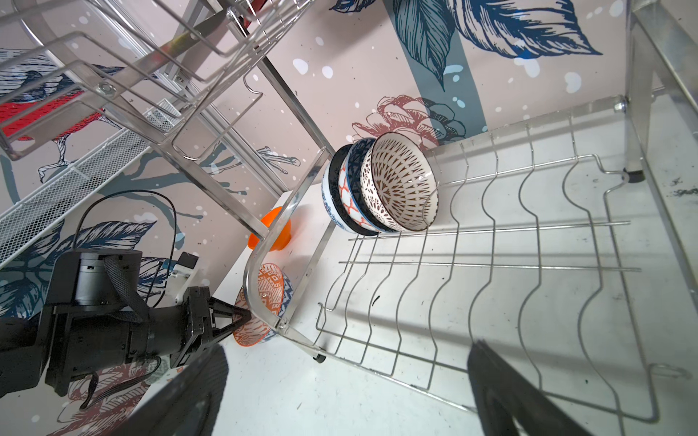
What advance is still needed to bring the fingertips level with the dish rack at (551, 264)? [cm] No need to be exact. 13
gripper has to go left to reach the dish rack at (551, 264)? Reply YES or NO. NO.
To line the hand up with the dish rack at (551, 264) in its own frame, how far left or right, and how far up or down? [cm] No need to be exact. right by 20 / down by 6
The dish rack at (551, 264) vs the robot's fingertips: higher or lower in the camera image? Higher.
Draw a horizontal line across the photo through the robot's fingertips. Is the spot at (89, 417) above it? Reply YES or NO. NO.
